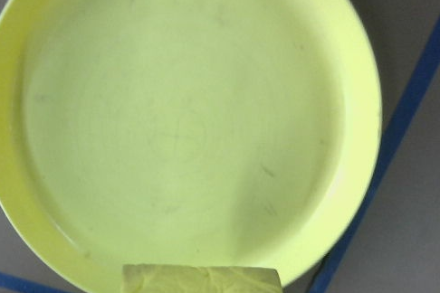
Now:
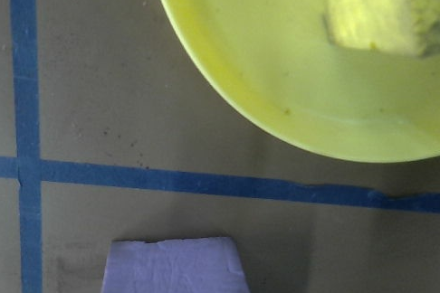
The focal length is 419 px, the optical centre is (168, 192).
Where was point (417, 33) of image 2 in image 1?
moved
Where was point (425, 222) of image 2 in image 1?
out of view
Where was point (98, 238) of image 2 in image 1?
out of view
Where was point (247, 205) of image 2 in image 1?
out of view
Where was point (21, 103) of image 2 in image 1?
out of view
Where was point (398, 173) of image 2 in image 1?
out of view
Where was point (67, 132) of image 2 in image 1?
out of view
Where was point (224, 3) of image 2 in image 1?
[45, 174]
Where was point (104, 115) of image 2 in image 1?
out of view
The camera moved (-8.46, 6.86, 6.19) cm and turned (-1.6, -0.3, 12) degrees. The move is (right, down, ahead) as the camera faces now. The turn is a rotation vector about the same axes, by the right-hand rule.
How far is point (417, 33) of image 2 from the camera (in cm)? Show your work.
Same point in image 1: it moved, so can't triangulate
Depth ≈ 10.5 cm
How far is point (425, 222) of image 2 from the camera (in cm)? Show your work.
Same point in image 1: out of view, so can't triangulate
Depth ≈ 19.7 cm
